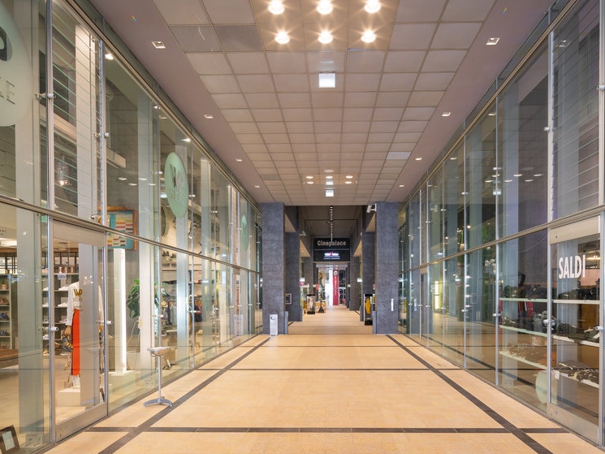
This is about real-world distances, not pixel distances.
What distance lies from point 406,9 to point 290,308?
20.4m

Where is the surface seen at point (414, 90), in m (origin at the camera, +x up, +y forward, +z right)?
(1.92, 7.44, 1.58)

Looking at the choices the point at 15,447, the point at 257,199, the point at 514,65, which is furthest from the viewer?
the point at 257,199

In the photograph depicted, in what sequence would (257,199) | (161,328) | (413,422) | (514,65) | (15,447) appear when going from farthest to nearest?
(257,199) > (161,328) > (514,65) > (413,422) > (15,447)

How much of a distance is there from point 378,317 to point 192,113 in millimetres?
10283

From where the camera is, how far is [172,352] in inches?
315

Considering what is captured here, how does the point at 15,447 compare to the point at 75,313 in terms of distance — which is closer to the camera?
the point at 15,447

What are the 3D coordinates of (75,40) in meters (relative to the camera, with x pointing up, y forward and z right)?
(1.81, 5.26, -2.18)

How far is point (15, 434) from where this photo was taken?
4172 mm

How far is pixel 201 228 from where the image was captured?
9965 millimetres

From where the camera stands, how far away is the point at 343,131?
934 cm

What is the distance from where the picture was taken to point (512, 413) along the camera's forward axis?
567cm

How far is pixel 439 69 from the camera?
22.1 feet

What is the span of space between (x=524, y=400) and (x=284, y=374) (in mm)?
3775

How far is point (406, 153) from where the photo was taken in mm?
10999

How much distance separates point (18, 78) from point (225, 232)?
8.03m

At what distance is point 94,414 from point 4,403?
5.15 ft

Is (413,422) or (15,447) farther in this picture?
(413,422)

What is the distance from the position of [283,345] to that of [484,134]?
7.70 meters

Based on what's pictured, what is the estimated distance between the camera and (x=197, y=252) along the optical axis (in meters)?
9.64

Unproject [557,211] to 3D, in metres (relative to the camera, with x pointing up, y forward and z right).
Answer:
(0.16, 5.41, 2.64)

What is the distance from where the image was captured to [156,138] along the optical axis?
24.8 ft

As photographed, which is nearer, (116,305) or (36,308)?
(36,308)
